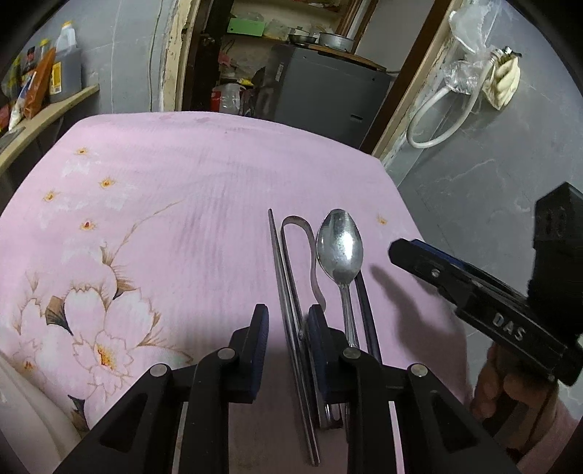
camera range to the spot at pixel (452, 222) ... 532 mm
foreground pick, the spot at pixel (234, 415) vs the spot at pixel (265, 136) ... the spot at pixel (234, 415)
the spot at pixel (346, 218) observed depth ... 160 mm
